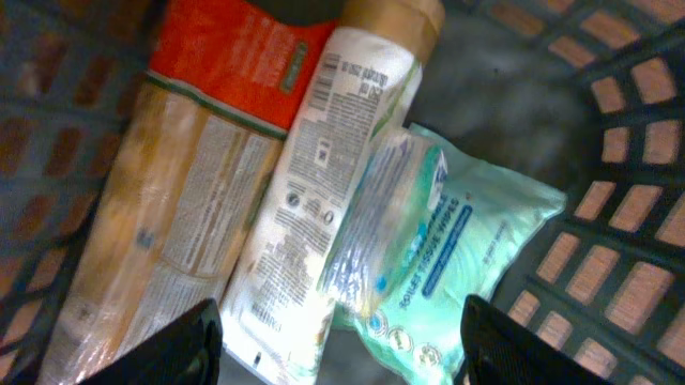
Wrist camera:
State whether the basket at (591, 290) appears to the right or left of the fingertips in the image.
Right
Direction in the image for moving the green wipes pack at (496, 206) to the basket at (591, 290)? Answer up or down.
Down
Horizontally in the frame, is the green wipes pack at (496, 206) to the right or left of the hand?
Right
